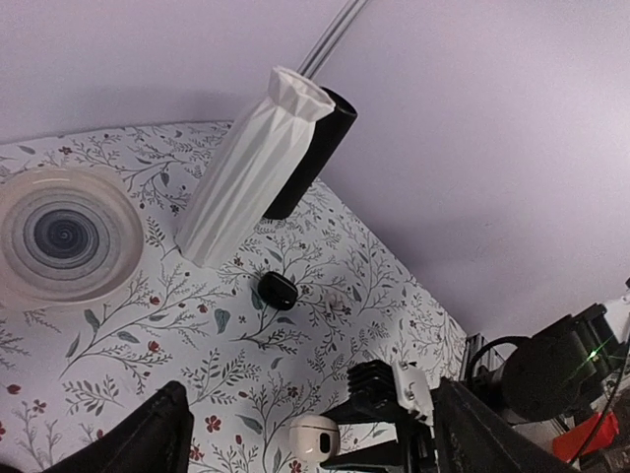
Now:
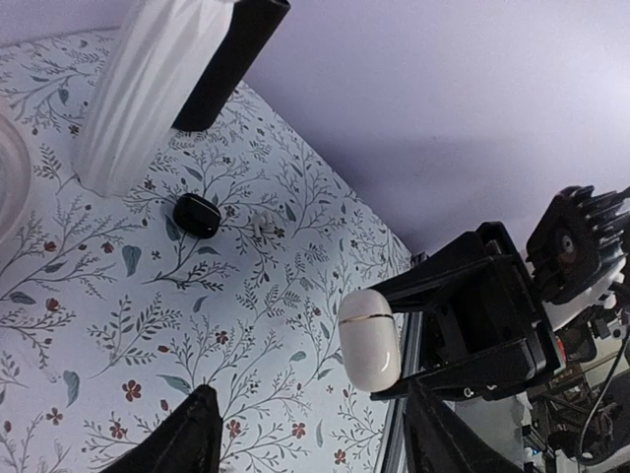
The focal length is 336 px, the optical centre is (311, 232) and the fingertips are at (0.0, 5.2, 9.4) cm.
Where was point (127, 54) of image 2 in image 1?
[231, 160]
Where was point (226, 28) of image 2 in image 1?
[310, 140]
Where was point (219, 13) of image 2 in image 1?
[305, 129]
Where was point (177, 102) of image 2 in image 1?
[269, 199]
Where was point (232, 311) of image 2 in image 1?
[303, 372]
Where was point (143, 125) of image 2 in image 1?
[240, 215]
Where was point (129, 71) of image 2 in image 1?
[232, 173]
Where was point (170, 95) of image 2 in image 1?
[264, 193]
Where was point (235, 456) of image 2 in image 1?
out of view
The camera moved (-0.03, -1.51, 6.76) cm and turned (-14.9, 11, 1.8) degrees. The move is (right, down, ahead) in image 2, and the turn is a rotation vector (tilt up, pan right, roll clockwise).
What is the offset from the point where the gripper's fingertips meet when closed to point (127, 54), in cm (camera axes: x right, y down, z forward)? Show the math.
Same point in image 1: (231, 160)
Lens distortion: too large to triangulate
Estimated depth ≈ 19.3 cm
Right of the camera ≈ -13.2 cm
Down from the camera ≈ -12.7 cm
From the fingertips = (right, down, depth) - fingertips = (-13.2, -12.7, 19.3) - (0.0, 5.2, 9.4) = (-13.2, -17.9, 9.9) cm
Between the fingers? no
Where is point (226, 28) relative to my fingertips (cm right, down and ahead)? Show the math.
Same point in image 1: (310, 140)
Lens distortion: too large to triangulate
Estimated depth ≈ 21.3 cm
Right of the camera ≈ -6.3 cm
Down from the camera ≈ -15.2 cm
From the fingertips = (right, down, depth) - fingertips = (-6.3, -15.2, 21.3) - (0.0, 5.2, 9.4) = (-6.3, -20.4, 11.9) cm
Between the fingers? no
